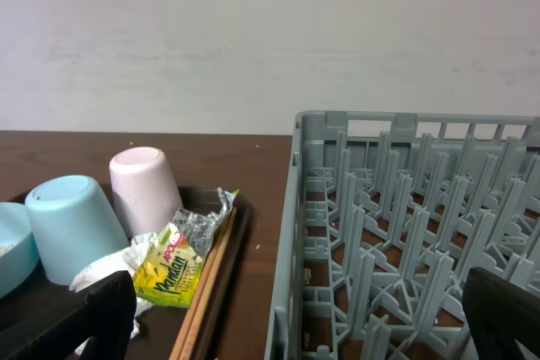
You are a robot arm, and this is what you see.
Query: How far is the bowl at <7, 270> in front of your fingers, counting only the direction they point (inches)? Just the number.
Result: 5.6
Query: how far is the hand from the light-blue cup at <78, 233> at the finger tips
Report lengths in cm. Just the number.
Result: 27.0
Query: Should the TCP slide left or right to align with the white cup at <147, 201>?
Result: left
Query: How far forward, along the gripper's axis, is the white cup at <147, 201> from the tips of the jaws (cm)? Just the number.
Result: 22.3
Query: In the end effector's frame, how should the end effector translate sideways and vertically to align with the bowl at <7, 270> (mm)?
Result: left 250, down 114
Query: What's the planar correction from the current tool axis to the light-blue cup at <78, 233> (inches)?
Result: left 7.7, down 3.5
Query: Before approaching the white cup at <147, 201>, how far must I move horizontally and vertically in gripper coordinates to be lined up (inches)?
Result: left 6.3, down 3.5
